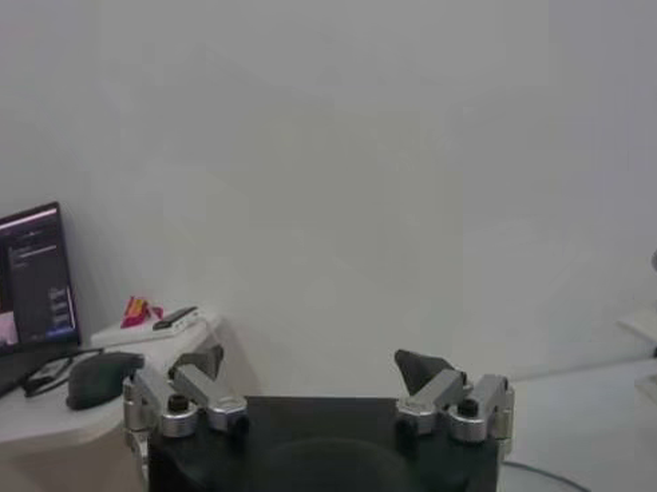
The depth of the spot at pixel (229, 320) is 71.2 cm.
The straight-line distance between the spot at pixel (229, 320) and the spot at pixel (395, 300) is 26.8 cm.
Looking through the camera, the spot at pixel (577, 443) is about 51.6 cm away.
The distance separating the spot at pixel (577, 443) and the spot at pixel (491, 80) is roughly 46.3 cm.
A string stretched from the spot at pixel (233, 90) to the spot at pixel (656, 230) would measure 62.4 cm.
In this image, the depth of the spot at pixel (656, 230) is roughly 62.3 cm.
